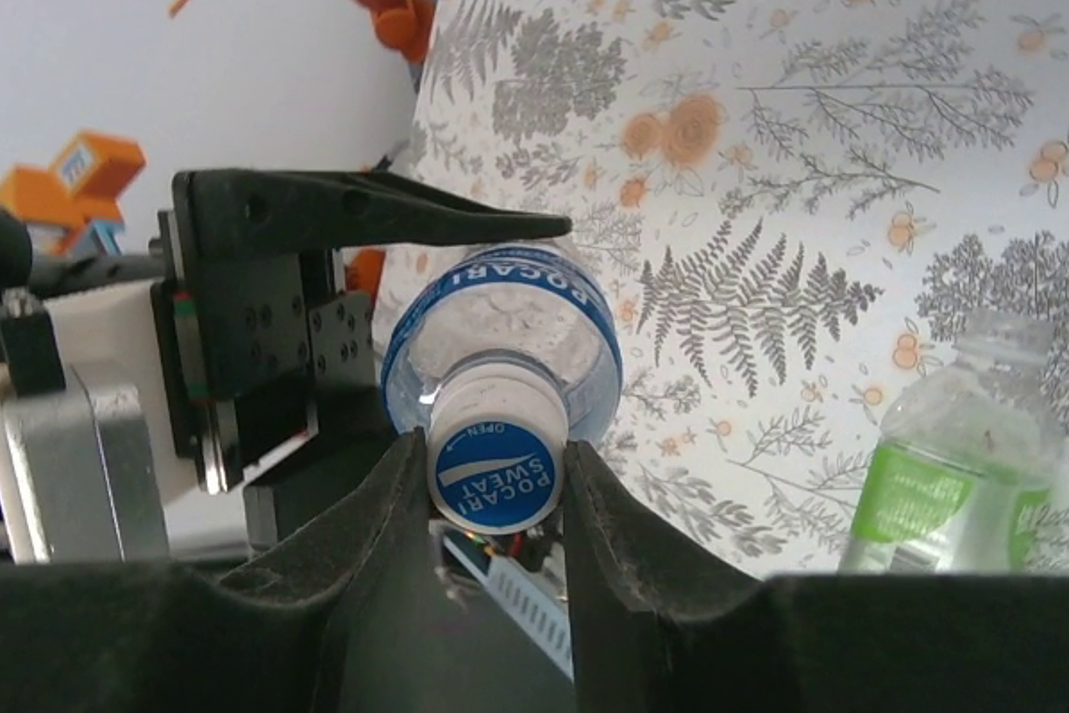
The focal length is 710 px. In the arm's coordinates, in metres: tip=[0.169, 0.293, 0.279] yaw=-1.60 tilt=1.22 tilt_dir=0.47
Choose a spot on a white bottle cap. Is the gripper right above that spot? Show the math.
White bottle cap: at (499, 424)
Going straight down, the gripper lands at: (938, 442)
Error right in the image ~ 0.010 m (measured in the arm's xy plane; from this camera angle, the point appears left of the landing spot)
Error up in the image ~ 0.005 m
Image right, in the arm's axes = (cos(yaw), sin(yaw)) = (cos(-1.60), sin(-1.60)) = (-0.029, -1.000)
Image up, in the arm's axes = (-sin(yaw), cos(yaw)) = (1.000, -0.029)
Move = error right * image right + error up * image up = 0.010 * (-0.029, -1.000) + 0.005 * (1.000, -0.029) = (0.005, -0.010) m
New position = tip + move = (0.169, 0.293) + (0.005, -0.010) = (0.174, 0.283) m
Distance to move = sqrt(0.005**2 + (-0.010)**2) = 0.011 m
Lined up (within 0.02 m)? 0.011 < 0.02, so yes
